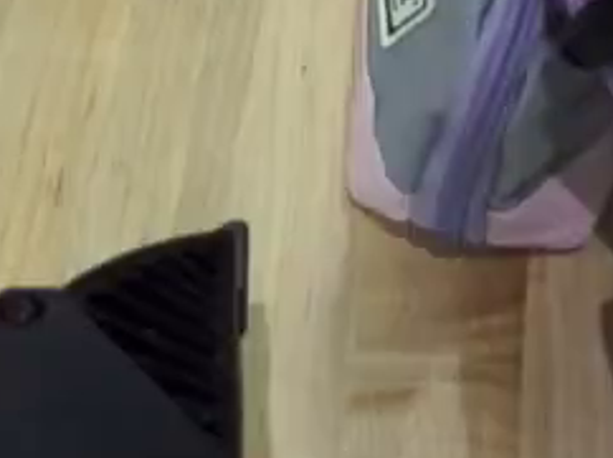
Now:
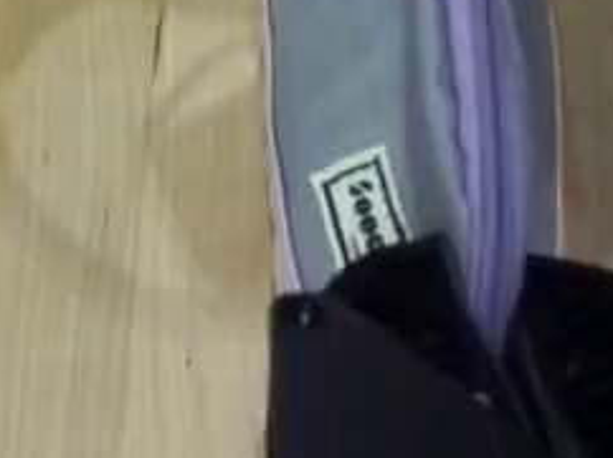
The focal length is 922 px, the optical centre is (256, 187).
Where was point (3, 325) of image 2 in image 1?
[147, 25]
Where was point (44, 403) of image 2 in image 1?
[176, 89]
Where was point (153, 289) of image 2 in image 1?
[279, 7]
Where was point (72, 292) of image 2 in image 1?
[208, 4]
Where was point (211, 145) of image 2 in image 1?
out of view
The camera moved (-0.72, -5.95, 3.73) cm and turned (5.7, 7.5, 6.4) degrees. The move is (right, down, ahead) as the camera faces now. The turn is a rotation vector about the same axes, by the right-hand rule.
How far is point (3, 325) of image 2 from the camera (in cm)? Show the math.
Match in image 1: (147, 25)
Lens distortion: small
With the camera's turn undone = (147, 25) rotated by (-5.7, -7.5, -6.4) degrees = (12, 135)
Shift in y = 135 - 325 = -190 px
Pixels from centre = 135 - 187 = -52 px
Depth = (focal length * move down - pixels from centre * move ahead) / shift = (922 * (-5.95) - (-52) * 3.73) / (-190) = (-5485.9 - (-193.96)) / (-190) = -5291.94 / (-190) = 27.9 cm
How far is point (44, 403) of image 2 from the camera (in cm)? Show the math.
Match in image 1: (176, 89)
Lens distortion: small
With the camera's turn undone = (176, 89) rotated by (-5.7, -7.5, -6.4) degrees = (48, 196)
Shift in y = 196 - 403 = -207 px
Pixels from centre = 196 - 187 = 9 px
Depth = (focal length * move down - pixels from centre * move ahead) / shift = (922 * (-5.95) - 9 * 3.73) / (-207) = (-5485.9 - 33.57) / (-207) = -5519.47 / (-207) = 26.7 cm
